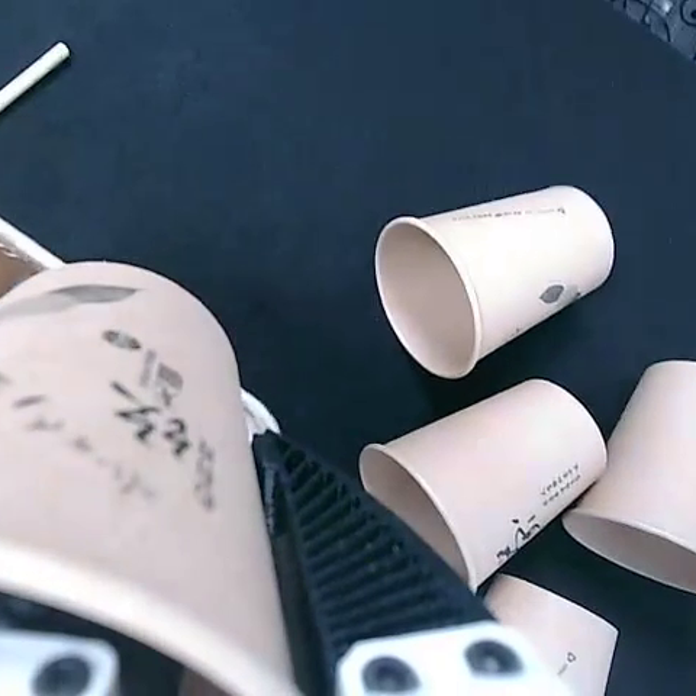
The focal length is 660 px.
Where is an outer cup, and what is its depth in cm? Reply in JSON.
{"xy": [470, 276], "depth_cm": 26.4}
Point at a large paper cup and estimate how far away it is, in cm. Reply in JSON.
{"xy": [669, 514], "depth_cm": 26.4}
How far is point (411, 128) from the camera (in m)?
0.347
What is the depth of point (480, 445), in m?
0.268
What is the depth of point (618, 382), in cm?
34.9
